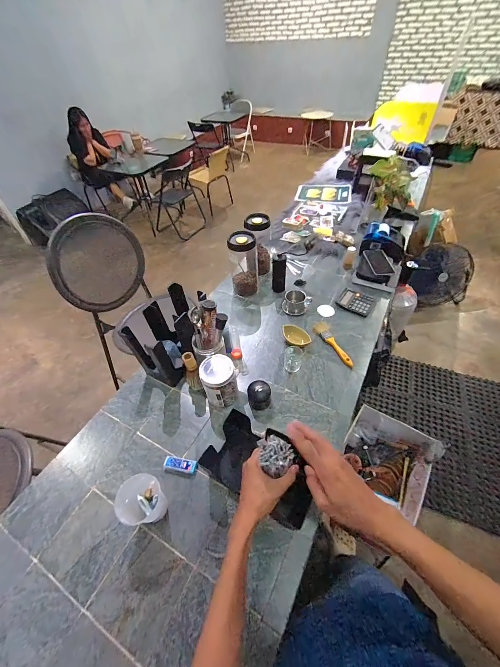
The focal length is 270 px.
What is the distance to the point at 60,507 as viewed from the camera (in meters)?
0.624

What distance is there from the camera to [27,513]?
0.621 m

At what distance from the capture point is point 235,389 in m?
0.743

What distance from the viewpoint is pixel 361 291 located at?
3.487 ft

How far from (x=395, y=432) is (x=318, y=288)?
64.5 cm

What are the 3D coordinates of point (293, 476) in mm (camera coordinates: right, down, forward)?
(80, 263, 499)

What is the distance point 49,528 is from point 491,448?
214.1 centimetres

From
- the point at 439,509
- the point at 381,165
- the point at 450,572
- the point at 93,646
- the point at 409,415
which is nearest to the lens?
the point at 450,572

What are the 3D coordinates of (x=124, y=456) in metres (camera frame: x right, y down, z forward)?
(-0.320, 0.314, 0.694)

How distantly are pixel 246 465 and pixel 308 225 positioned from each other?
1.287 metres

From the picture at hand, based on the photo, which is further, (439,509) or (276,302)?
(439,509)

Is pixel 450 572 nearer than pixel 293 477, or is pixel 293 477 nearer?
pixel 450 572

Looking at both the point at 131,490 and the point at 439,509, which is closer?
the point at 131,490

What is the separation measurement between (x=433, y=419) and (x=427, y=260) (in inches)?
55.30

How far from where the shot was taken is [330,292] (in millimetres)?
1083

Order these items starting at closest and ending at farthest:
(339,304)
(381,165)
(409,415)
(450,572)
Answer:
(450,572), (339,304), (381,165), (409,415)

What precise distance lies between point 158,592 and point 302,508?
32.0 centimetres

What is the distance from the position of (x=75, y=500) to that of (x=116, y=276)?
97.9cm

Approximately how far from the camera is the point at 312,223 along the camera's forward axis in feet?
4.789

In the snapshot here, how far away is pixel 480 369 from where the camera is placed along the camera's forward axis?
196.9cm

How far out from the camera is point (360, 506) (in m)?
0.408

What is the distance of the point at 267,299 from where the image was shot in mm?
1085

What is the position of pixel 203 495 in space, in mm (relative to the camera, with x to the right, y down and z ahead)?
(-107, 374, 627)
